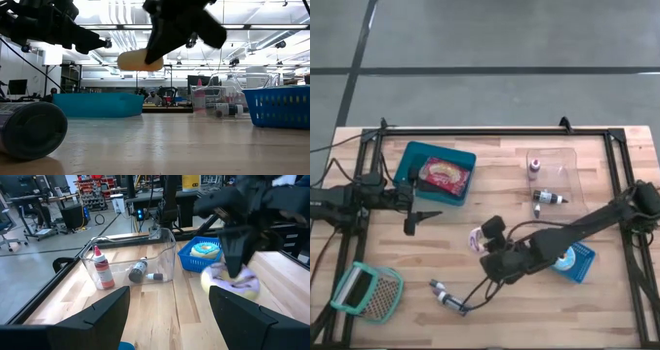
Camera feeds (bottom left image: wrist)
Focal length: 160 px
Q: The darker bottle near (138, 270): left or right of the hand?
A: left
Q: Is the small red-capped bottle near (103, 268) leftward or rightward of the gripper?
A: left
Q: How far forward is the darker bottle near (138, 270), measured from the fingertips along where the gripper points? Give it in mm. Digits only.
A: 289
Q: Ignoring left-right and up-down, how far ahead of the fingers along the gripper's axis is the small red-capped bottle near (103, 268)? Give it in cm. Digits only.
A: 28.2
